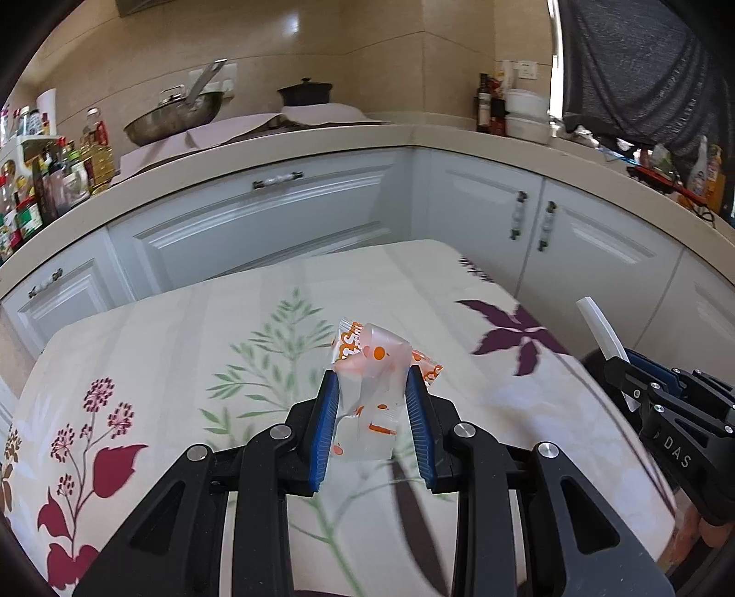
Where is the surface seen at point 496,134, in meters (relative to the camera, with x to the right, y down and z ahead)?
(0.451, -0.631, 0.808)

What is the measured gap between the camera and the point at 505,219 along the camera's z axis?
1.968 feet

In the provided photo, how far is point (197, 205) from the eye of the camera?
0.471 meters

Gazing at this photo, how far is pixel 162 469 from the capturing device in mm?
150

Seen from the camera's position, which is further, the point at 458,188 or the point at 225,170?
the point at 458,188

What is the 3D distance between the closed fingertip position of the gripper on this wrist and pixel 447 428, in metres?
0.056

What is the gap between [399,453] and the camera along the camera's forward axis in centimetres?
17.9

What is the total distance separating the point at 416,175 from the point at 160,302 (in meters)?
0.732

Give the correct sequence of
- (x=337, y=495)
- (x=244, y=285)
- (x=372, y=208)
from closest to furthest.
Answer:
(x=337, y=495)
(x=244, y=285)
(x=372, y=208)

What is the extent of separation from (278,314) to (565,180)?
565 mm

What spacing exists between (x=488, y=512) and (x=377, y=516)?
0.432 ft

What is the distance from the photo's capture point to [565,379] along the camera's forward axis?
0.217 metres

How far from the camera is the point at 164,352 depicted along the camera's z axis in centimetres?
25.1

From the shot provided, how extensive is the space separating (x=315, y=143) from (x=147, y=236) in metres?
0.418

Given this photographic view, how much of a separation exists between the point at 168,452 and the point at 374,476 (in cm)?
16.7

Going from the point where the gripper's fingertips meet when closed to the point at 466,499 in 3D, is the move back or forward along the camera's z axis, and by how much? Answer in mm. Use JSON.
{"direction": "back", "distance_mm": 77}

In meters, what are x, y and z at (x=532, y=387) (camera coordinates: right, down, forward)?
(0.143, 0.070, 0.214)

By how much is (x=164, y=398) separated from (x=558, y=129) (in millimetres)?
1289

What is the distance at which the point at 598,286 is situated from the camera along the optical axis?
460mm

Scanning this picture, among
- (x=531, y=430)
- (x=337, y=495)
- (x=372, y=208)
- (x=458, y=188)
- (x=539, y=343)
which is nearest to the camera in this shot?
(x=337, y=495)

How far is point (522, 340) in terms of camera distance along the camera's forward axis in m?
0.260

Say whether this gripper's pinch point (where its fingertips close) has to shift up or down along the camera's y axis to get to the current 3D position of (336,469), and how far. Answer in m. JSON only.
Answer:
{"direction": "down", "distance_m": 0.075}

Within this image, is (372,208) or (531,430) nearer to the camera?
(531,430)

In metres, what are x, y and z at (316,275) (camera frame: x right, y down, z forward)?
(-0.072, -0.044, 0.365)

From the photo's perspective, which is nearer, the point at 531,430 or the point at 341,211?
the point at 531,430

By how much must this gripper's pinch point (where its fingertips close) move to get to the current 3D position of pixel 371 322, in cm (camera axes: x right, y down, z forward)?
(0.0, -2.1, 15.8)

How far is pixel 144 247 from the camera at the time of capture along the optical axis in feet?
1.425
